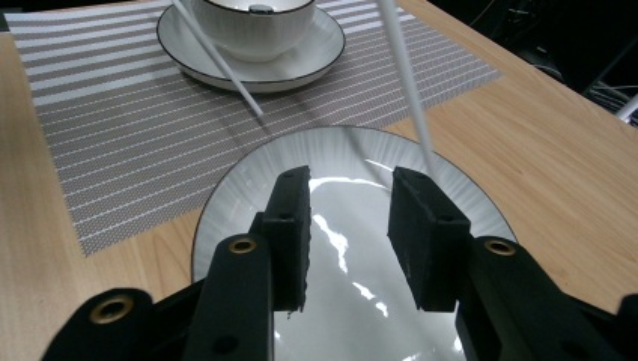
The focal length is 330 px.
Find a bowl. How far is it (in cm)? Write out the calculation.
Pixel: (256, 27)
Endpoints: (203, 30), (306, 30)
Size in the image = 306 - 203 = 103 px
Real size ≈ 8.9 cm
Depth = focal length · real size / size in the image = 330 · 8.9 / 103 = 28.5 cm
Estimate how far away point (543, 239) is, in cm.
24.5
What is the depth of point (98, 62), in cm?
30.3
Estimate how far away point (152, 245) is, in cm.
20.0
